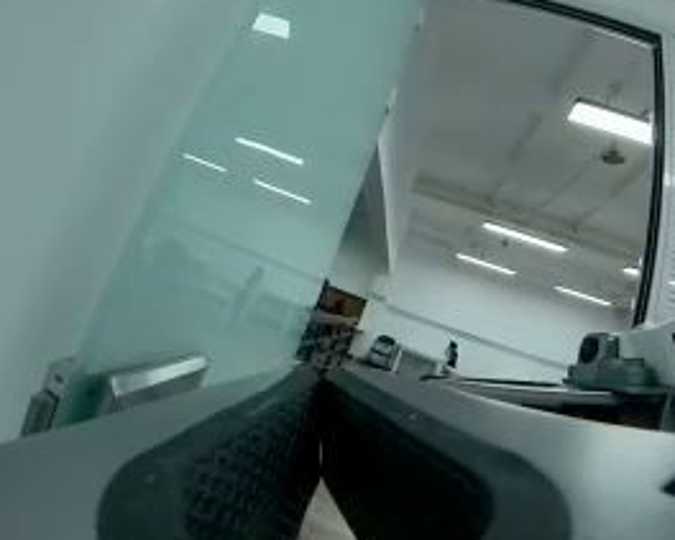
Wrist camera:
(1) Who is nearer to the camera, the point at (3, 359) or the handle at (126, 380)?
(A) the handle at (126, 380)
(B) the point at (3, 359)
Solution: A
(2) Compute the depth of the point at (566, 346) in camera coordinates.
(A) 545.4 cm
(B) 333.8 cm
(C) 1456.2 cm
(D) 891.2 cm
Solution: A
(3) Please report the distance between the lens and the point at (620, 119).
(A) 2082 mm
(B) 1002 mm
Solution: A
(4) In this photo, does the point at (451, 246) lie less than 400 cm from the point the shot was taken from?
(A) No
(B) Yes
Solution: A
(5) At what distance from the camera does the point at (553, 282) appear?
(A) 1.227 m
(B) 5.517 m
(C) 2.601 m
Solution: B
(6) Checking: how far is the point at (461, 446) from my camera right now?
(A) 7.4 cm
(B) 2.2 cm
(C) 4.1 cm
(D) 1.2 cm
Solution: A
